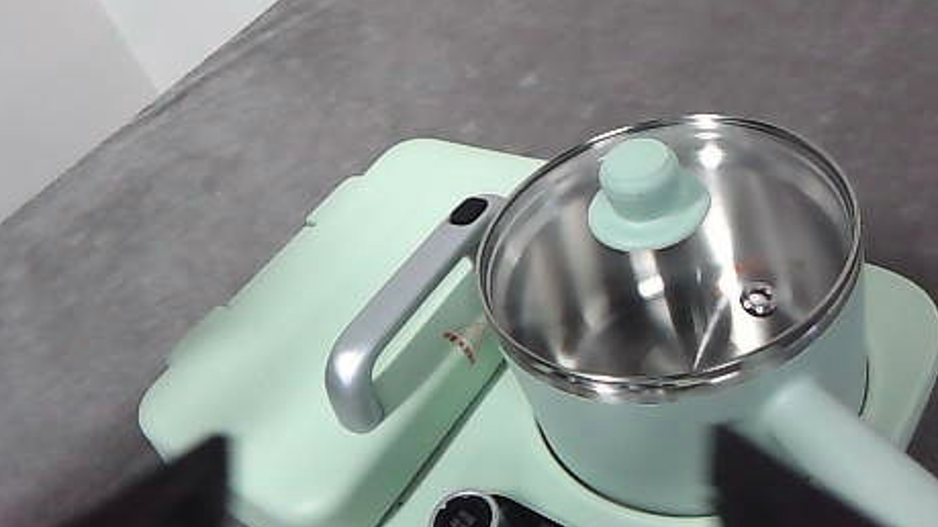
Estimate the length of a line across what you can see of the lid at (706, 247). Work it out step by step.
Physical span ≈ 15.4 cm
Edge pixels: (480, 285), (859, 222)
Span in pixels = √((859 - 480)² + (285 - 222)²) = 384 px
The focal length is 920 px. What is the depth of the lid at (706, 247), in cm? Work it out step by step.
Depth = focal length · physical span / span in pixels = 920 · 15.4 / 384 = 36.9 cm
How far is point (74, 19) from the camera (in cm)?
155.7
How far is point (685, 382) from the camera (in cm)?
32.8
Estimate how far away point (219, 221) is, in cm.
77.9
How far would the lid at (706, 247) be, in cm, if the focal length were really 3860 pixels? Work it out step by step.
Depth = focal length · physical span / span in pixels = 3860 · 15.4 / 384 = 154.8 cm
